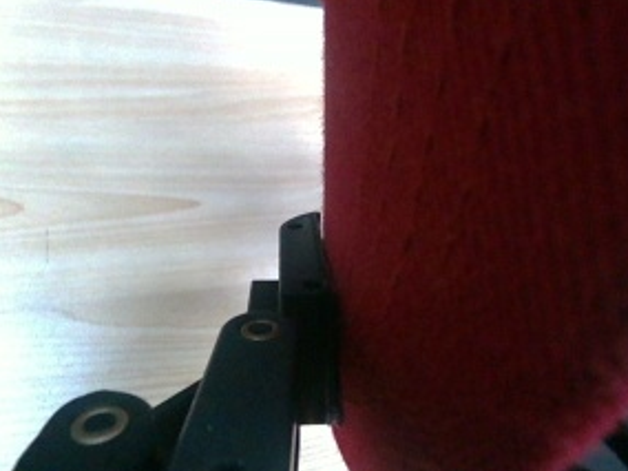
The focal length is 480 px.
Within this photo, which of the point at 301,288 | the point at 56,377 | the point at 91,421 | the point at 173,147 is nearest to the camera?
the point at 91,421

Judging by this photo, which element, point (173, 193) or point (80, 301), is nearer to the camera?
point (80, 301)

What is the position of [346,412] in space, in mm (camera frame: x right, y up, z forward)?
(6, -33, 89)

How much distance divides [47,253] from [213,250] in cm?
6.4

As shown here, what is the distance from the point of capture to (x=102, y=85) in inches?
9.65

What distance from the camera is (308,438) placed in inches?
6.61

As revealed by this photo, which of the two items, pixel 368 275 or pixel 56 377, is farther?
pixel 56 377

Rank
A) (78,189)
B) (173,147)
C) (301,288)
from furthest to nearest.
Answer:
(173,147)
(78,189)
(301,288)

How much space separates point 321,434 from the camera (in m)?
0.17

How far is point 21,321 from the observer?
0.16m

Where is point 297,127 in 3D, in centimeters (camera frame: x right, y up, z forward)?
(-1.0, 6.1, 27.2)

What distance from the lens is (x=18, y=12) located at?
260 millimetres

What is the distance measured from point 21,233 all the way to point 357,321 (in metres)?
0.16

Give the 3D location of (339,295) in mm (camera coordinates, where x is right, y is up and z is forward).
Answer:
(4, -11, 87)

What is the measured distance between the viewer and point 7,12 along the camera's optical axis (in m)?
0.26

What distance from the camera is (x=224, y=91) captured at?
27.2 centimetres

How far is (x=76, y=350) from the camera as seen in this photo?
161 millimetres

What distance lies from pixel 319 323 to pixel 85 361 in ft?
0.36

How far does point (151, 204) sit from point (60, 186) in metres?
0.04

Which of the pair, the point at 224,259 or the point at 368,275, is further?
the point at 224,259

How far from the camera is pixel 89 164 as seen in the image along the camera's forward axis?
0.692 feet

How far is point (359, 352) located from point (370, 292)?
0.041 feet
